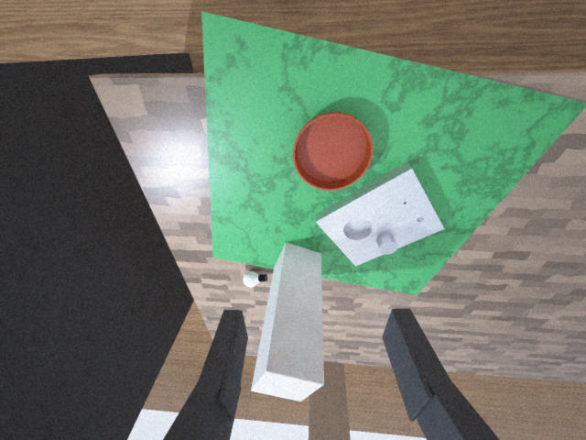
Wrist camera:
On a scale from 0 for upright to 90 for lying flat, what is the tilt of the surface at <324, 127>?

approximately 90°

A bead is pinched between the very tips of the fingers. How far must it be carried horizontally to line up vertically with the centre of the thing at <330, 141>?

approximately 2.0 cm

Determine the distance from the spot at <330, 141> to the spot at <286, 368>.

approximately 25.6 cm

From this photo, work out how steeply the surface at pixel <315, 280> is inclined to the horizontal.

approximately 90°

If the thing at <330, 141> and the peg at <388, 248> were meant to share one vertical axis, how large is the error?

approximately 15.4 cm

